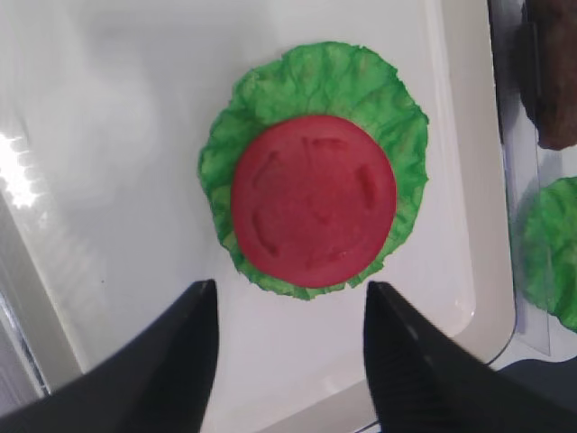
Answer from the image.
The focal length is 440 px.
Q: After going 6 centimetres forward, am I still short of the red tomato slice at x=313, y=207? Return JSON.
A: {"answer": true}
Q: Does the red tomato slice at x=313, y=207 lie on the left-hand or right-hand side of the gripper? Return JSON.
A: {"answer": "right"}
